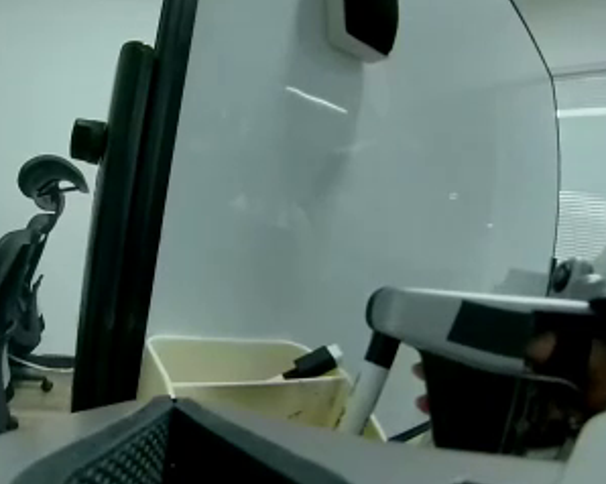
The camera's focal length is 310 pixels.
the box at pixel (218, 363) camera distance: 18.8 cm.
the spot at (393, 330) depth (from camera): 15.9 cm.
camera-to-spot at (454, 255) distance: 39.1 cm.
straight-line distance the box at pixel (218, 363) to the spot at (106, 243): 10.7 cm.
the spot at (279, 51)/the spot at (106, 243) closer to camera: The spot at (106, 243).
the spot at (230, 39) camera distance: 17.8 cm.
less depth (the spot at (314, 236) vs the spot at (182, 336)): The spot at (182, 336).
